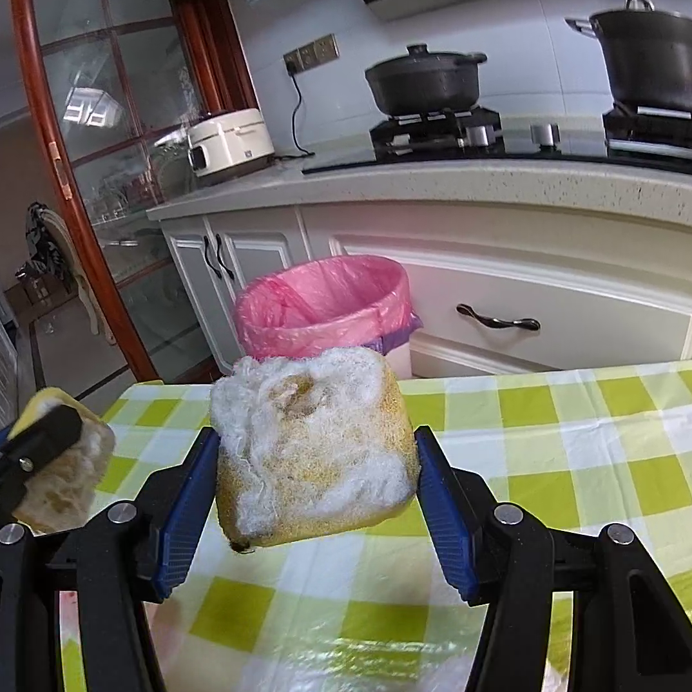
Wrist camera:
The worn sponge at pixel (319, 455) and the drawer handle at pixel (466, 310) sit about 19.2 in from each other.
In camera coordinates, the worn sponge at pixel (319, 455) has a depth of 4.2 in.
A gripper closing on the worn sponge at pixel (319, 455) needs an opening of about 2.2 in.
